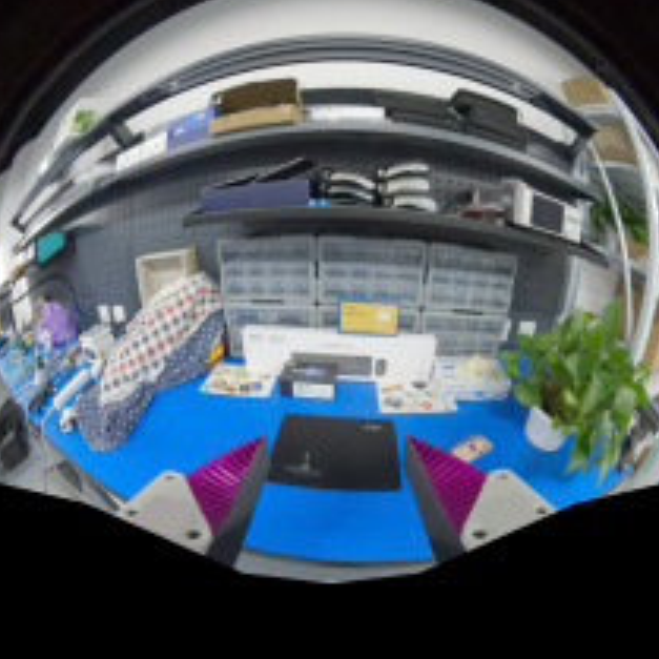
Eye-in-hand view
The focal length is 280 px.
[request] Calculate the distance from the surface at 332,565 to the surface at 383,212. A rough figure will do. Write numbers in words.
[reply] Sixty-five centimetres.
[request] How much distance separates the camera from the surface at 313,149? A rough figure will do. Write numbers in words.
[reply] Seventy-three centimetres.
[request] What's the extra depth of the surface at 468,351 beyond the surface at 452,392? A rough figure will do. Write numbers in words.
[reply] Eleven centimetres.
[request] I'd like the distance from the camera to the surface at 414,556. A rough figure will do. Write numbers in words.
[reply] Thirty centimetres.
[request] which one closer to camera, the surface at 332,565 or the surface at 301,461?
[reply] The surface at 332,565.
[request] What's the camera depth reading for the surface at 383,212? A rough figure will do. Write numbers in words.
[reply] Fifty-one centimetres.
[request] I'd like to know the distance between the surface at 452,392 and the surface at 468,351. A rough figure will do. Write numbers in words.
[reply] Eighteen centimetres.
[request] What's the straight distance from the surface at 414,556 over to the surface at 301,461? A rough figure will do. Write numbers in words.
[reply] Twenty-nine centimetres.
